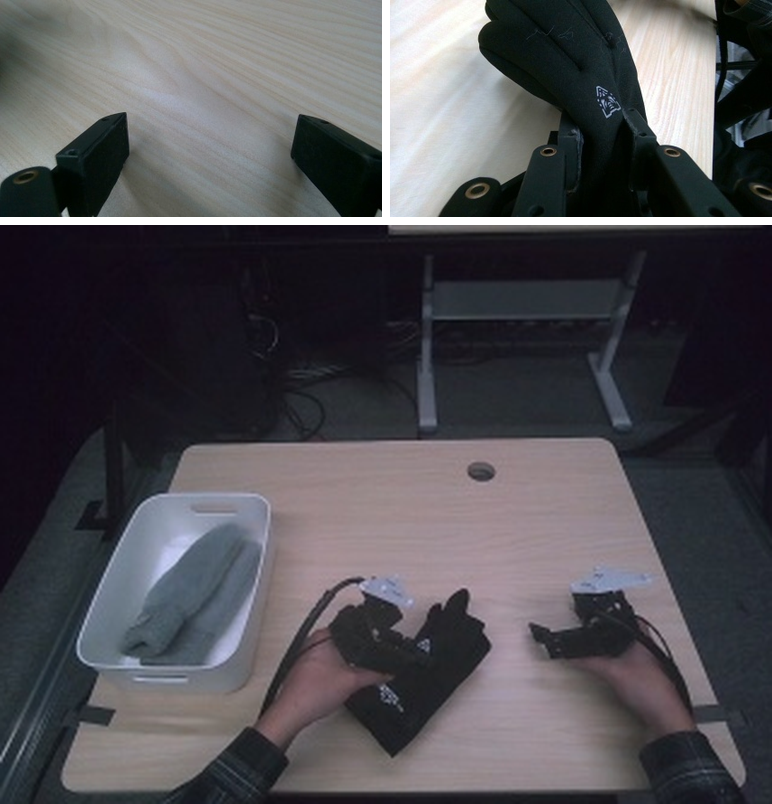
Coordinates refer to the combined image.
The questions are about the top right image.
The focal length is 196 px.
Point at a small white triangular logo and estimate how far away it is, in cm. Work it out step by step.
Position in the image: (608, 101)
Endpoints: (596, 86), (614, 113)
Apparent size = √((614 − 596)² + (113 − 86)²) = 32 px
Actual size ≈ 1.4 cm
Distance = focal length × actual size ÷ apparent size = 196 × 1.4 ÷ 32 = 8.6 cm
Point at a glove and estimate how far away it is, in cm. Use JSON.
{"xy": [570, 63], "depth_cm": 8.9}
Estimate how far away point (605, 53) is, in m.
0.098
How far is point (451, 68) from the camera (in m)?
0.151
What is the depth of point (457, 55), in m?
0.156
